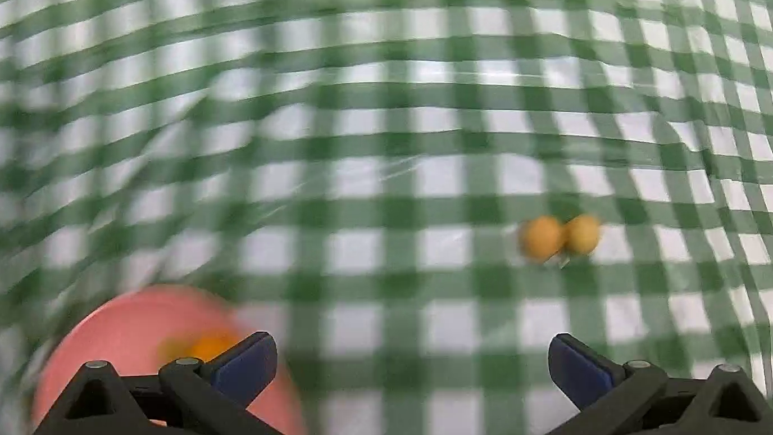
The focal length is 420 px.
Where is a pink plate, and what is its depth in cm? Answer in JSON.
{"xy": [124, 332], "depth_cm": 22.4}
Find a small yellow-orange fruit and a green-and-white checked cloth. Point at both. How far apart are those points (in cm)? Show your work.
Small yellow-orange fruit: pixel (543, 234), depth ≈ 26.4 cm
Green-and-white checked cloth: pixel (303, 92), depth ≈ 34.2 cm
Offset in the image plane ≈ 22.0 cm
Depth offset = 34.2 − 26.4 = 7.8 cm
Straight-line distance = √(offset in the image plane² + depth offset²) = √(22.0² + 7.8²) = 23.3 cm
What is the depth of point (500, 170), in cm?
30.9
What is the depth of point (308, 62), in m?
0.364
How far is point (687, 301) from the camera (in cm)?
25.6
